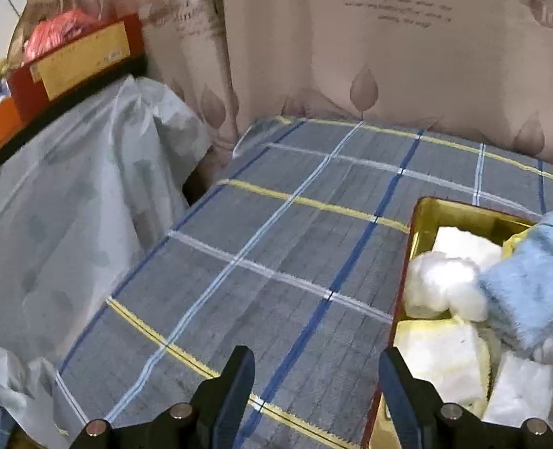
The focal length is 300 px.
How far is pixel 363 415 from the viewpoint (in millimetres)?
167

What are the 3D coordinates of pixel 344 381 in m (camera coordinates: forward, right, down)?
(0.188, 0.046, 0.111)

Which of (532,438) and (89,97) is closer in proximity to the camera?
(532,438)

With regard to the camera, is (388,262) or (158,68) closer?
(388,262)

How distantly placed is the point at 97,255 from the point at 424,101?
2.433 feet

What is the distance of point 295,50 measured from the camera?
467mm

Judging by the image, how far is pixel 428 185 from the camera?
1.104 feet

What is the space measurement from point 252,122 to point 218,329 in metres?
0.409

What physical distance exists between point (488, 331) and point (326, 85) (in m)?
0.483

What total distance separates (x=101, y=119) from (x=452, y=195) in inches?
27.84

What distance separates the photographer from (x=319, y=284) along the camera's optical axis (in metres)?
0.258

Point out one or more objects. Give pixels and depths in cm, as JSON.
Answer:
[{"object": "light blue fluffy cloth", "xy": [537, 286], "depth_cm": 12.9}, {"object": "pale plastic sheet", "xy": [75, 208], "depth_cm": 58.1}, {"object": "white cotton ball", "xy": [439, 281], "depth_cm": 17.4}, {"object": "beige printed curtain", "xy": [419, 56], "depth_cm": 36.8}, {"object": "gold tin tray", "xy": [424, 213], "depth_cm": 25.3}]

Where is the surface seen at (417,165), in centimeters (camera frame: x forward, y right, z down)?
(37.2, 18.7, -8.5)

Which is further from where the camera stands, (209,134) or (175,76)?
(175,76)

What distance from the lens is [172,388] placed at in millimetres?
204

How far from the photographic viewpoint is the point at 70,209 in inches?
22.54

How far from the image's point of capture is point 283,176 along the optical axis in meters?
0.397

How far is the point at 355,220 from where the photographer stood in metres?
0.313
